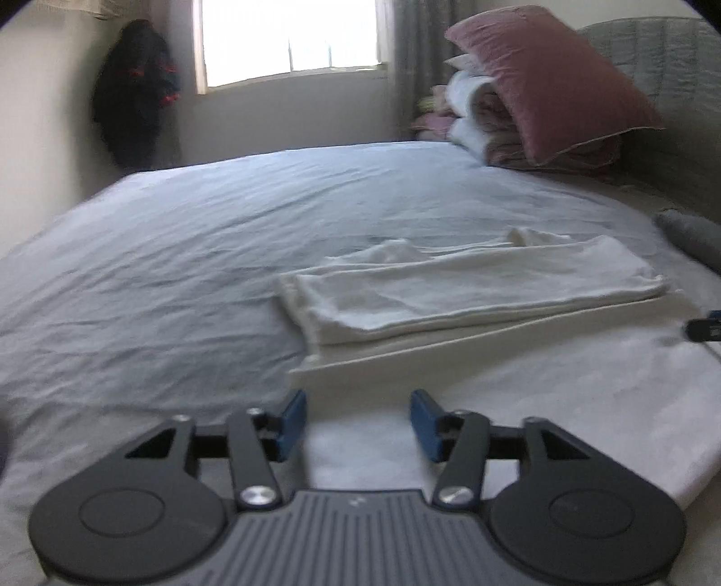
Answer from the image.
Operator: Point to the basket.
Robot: not in view
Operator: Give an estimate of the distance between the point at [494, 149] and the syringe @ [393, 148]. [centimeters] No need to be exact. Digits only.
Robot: syringe not found
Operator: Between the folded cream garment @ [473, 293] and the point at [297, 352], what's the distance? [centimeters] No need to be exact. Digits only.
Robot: 13
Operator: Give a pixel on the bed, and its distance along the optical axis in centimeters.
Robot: [180, 253], 36 cm
